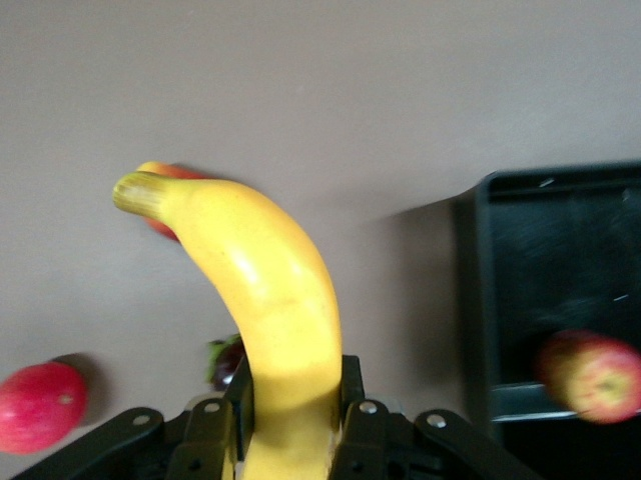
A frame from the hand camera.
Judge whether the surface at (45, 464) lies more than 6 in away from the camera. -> No
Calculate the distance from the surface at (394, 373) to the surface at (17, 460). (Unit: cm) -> 39.9 cm
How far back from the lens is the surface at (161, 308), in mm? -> 383 mm
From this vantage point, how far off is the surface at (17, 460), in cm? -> 40.2 cm
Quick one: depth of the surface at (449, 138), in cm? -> 36.1 cm
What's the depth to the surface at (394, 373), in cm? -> 37.8 cm
